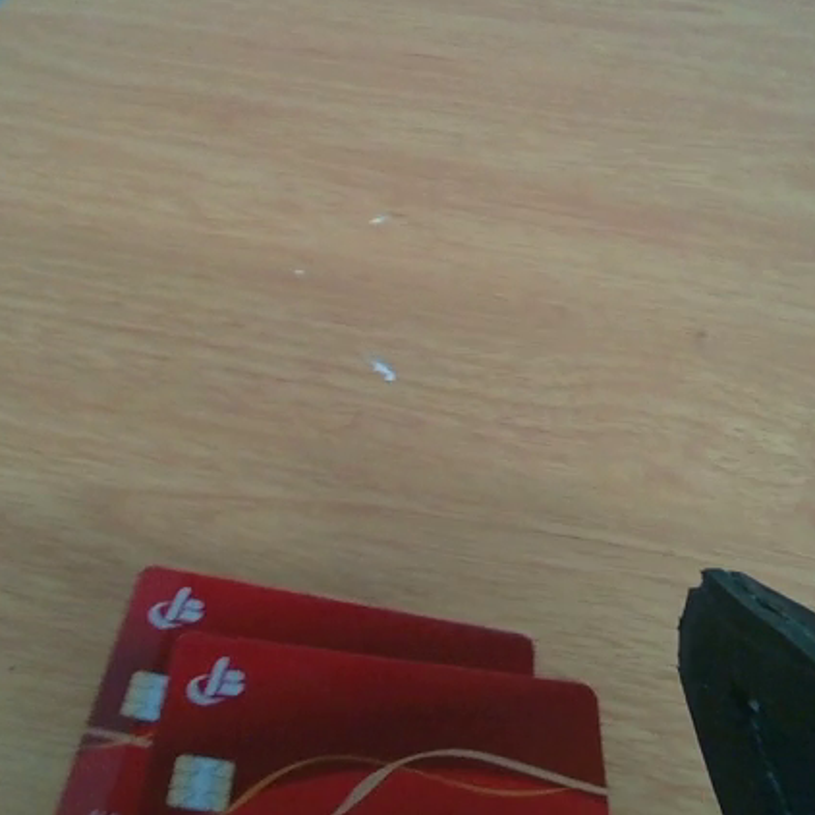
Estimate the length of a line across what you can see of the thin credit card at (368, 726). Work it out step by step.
Physical span ≈ 8.4 cm
Endpoints: (159, 726), (599, 726)
Span in pixels = 599 − 159 = 440 px
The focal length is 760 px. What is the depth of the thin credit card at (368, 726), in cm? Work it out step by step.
Depth = focal length × physical span ÷ span in pixels = 760 × 8.4 ÷ 440 = 14.5 cm
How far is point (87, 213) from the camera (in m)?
0.24
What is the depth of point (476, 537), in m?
0.17
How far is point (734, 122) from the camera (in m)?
0.28
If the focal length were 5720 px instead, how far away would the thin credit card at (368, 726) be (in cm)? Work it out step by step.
Depth = focal length × physical span ÷ span in pixels = 5720 × 8.4 ÷ 440 = 109.2 cm
